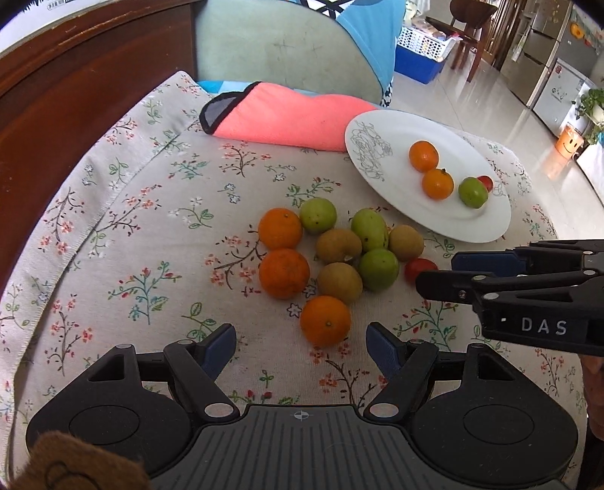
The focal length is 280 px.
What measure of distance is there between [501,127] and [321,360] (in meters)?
1.891

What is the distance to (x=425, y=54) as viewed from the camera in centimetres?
122.1

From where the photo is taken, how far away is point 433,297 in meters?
0.162

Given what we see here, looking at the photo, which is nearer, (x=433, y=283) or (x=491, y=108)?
(x=433, y=283)

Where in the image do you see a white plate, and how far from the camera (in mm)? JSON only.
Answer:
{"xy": [392, 132], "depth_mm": 298}

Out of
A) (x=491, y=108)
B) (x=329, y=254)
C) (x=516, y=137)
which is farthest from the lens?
(x=491, y=108)

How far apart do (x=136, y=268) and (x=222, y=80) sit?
37.8cm

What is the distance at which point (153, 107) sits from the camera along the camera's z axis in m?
0.264

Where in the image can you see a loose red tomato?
(419, 268)

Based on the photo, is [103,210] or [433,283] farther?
[103,210]

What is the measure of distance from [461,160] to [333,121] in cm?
16.9

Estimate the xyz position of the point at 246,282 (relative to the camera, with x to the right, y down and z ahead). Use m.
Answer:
(-0.038, 0.014, 0.188)

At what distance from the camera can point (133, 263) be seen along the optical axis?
0.185 m

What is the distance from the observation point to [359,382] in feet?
0.522

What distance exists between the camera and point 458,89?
1502 mm

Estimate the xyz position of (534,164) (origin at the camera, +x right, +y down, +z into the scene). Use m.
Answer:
(1.315, -0.550, 1.126)

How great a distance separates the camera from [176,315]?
169 millimetres

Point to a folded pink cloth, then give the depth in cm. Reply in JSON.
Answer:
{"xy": [287, 115], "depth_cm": 27.3}

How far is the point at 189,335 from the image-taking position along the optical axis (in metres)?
0.163

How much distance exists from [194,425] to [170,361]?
1.15 inches
